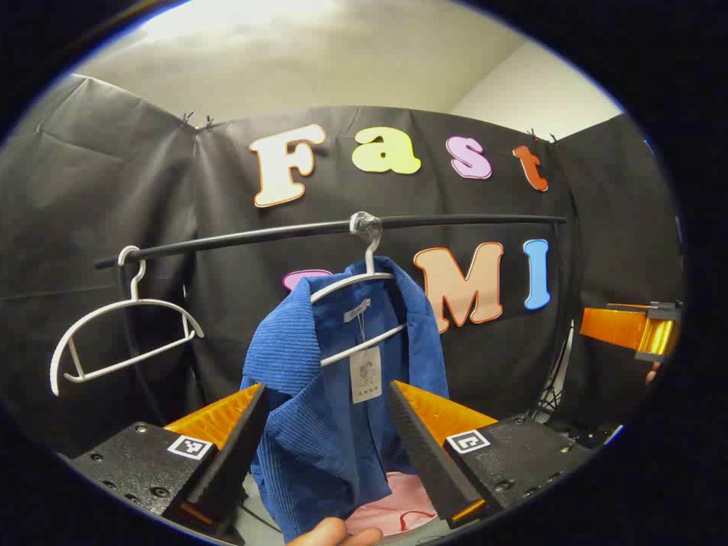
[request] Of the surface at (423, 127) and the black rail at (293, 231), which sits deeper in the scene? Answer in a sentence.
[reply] Measured from the camera, the farther of the surface at (423, 127) and the black rail at (293, 231) is the surface at (423, 127).
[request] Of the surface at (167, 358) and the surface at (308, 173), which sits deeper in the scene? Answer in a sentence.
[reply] Measured from the camera, the farther of the surface at (167, 358) and the surface at (308, 173) is the surface at (308, 173).
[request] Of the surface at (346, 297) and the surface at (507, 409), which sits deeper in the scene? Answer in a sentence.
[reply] Measured from the camera, the farther of the surface at (346, 297) and the surface at (507, 409) is the surface at (507, 409).
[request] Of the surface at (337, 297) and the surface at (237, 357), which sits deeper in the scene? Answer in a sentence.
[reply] Measured from the camera, the farther of the surface at (337, 297) and the surface at (237, 357) is the surface at (237, 357).
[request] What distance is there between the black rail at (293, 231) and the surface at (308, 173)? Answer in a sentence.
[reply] From the black rail at (293, 231) to the surface at (308, 173) it is 48.7 centimeters.
